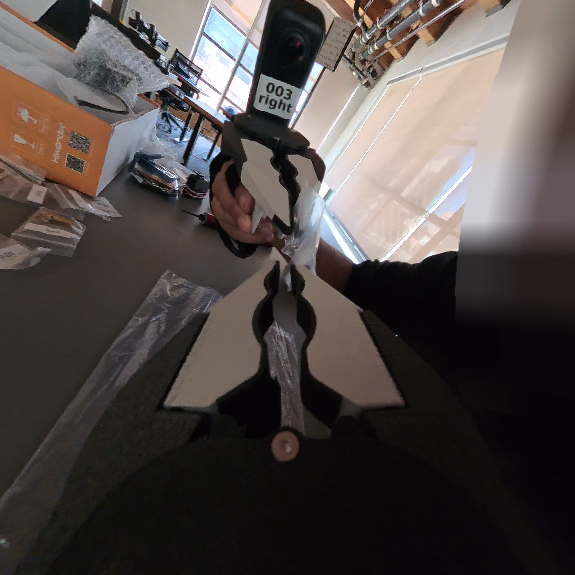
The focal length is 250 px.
> distance from camera to the spot at [52, 387]? (in centimetres) Number only.
15
> Need depth of the spot at [207, 156] from the camera. (in centimetres) Number only.
386
> Compare the depth of the spot at [448, 182] and the spot at [433, 99]; which is closer to the camera?
spot at [448, 182]
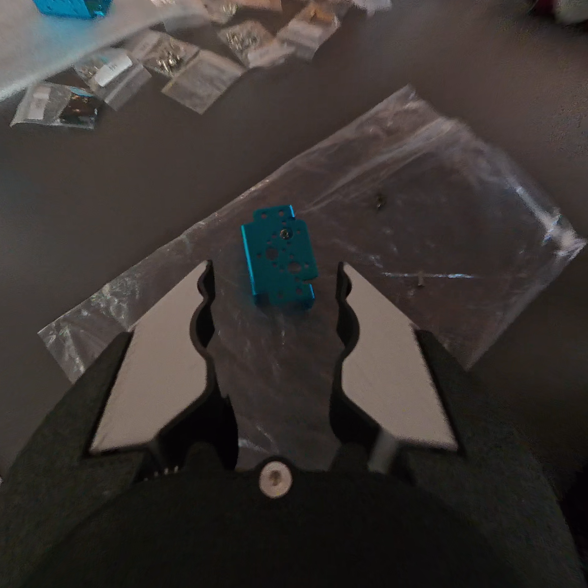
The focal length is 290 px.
> distance from camera to the spot at [399, 177]? (in centimetres) Number only.
21
> Need depth of the spot at [509, 144] from the camera. (in centimetres) Number only.
23
> Compare the depth of the spot at [471, 344] and the spot at [406, 148]; which is closer to the camera?
spot at [471, 344]
